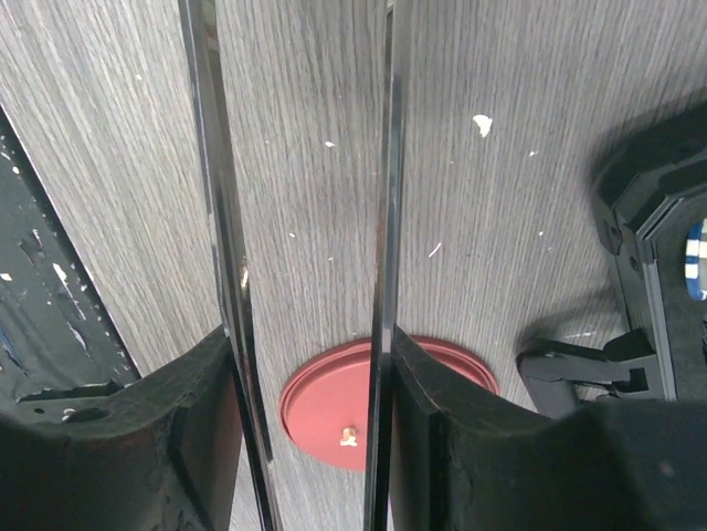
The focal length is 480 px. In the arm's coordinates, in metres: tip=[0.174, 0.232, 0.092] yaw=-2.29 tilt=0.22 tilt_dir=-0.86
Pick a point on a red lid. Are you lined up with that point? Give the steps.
Red lid: pixel (324, 397)
Going straight down, the gripper lands at: (306, 197)
Offset right in the image ≈ 0.009 m
Offset up in the image ≈ -0.140 m
Image right, in the arm's axes = (cos(yaw), sin(yaw)) = (cos(-2.29), sin(-2.29)) = (-0.659, -0.752)
Image up, in the arm's axes = (-sin(yaw), cos(yaw)) = (0.752, -0.659)
Move = offset right · image right + offset up · image up = 0.009 · (-0.659, -0.752) + (-0.140) · (0.752, -0.659) = (-0.111, 0.085) m
Goal = tip + move = (0.174, 0.232) + (-0.111, 0.085) = (0.063, 0.317) m
Distance to move = √((-0.111)² + 0.085²) = 0.140 m
Lined up (within 0.02 m)? 0.140 ≥ 0.02, so no
